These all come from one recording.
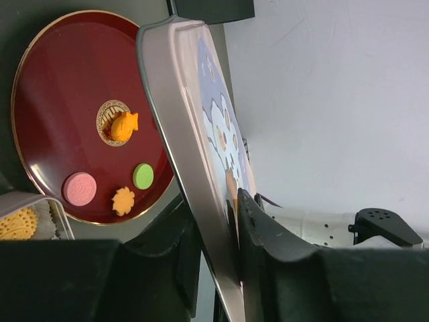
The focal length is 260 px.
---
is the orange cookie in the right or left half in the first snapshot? left
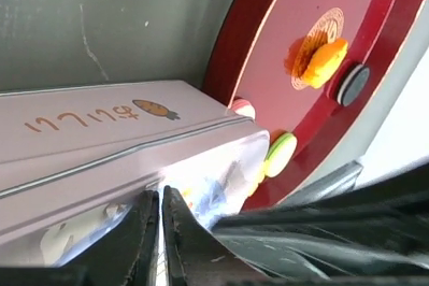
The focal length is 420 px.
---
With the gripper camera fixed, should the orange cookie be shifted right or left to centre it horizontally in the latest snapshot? left
